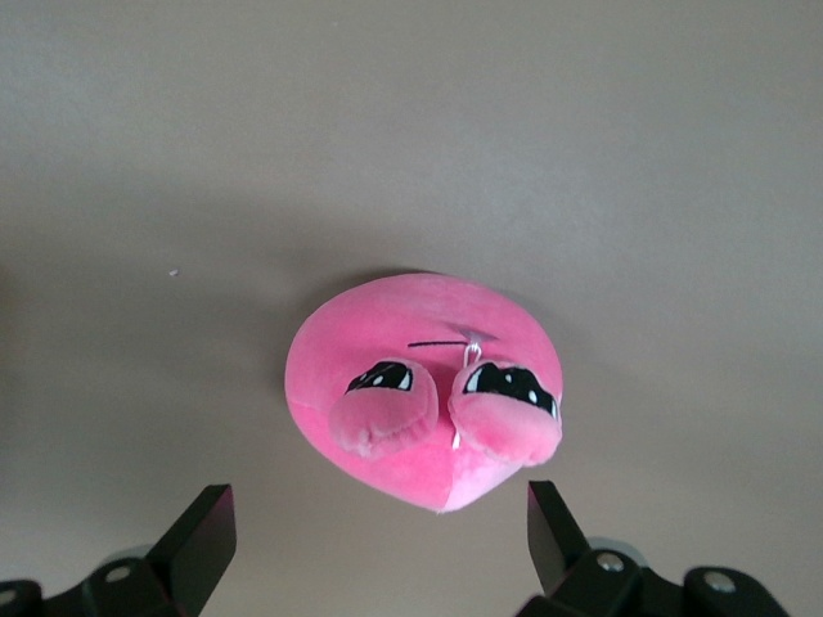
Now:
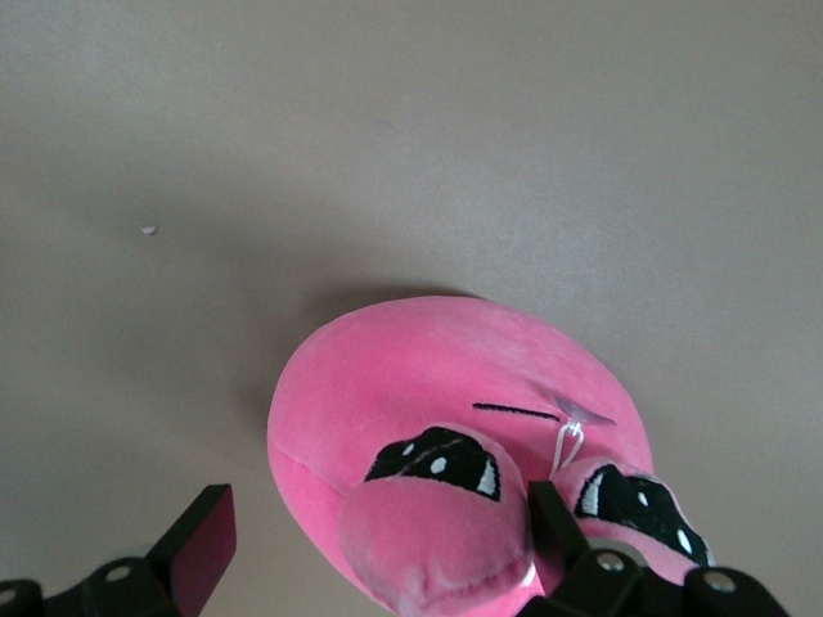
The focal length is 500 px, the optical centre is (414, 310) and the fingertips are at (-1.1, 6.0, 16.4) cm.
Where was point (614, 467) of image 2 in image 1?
[492, 364]
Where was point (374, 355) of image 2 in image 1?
[342, 325]
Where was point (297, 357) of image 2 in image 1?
[296, 340]
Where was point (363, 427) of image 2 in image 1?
[341, 373]
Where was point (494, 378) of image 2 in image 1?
[421, 325]
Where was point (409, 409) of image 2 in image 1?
[367, 356]
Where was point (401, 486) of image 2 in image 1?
[355, 394]
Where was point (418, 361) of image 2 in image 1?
[369, 325]
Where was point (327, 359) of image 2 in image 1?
[313, 336]
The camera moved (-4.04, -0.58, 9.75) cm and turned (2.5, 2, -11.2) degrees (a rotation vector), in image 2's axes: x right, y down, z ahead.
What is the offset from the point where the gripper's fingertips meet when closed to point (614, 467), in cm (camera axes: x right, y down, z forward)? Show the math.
Same point in image 1: (492, 364)
Lens distortion: small
With the camera's turn undone = (492, 364) rotated by (-2.5, -2, 11.2) degrees = (461, 398)
Shift in x = 461 - 614 = -153 px
Pixels from centre = 461 - 414 = 47 px
Depth = (focal length · move right - pixels from centre · move ahead) / shift = (500 · (-4.04) - 47 · 9.75) / (-153) = (-2020 - 458.25) / (-153) = -2478.25 / (-153) = 16.2 cm
Right of the camera = (x - centre x) · depth / focal length = (614 - 414) · 16.2 / 500 = 6.5 cm
Down from the camera = (y - centre y) · depth / focal length = (467 - 310) · 16.2 / 500 = 5.1 cm
Offset = (right, down, depth) - fingertips = (6.5, 5.1, 16.2) - (-1.1, 6.0, 16.4) = (7.6, -0.9, -0.2) cm
Between the fingers? no
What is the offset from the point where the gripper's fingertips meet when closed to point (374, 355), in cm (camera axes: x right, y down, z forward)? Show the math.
Same point in image 1: (342, 325)
Lens distortion: small
With the camera's turn undone = (342, 325) rotated by (-2.5, -2, 11.2) degrees = (320, 331)
Shift in x = 320 - 374 = -54 px
Pixels from centre = 320 - 414 = -94 px
Depth = (focal length · move right - pixels from centre · move ahead) / shift = (500 · (-4.04) - (-94) · 9.75) / (-54) = (-2020 - (-916.5)) / (-54) = -1103.5 / (-54) = 20.4 cm
Right of the camera = (x - centre x) · depth / focal length = (374 - 414) · 20.4 / 500 = -1.6 cm
Down from the camera = (y - centre y) · depth / focal length = (355 - 310) · 20.4 / 500 = 1.8 cm
Offset = (right, down, depth) - fingertips = (-1.6, 1.8, 20.4) - (-1.1, 6.0, 16.4) = (-0.5, -4.2, 4.0) cm
Between the fingers? no
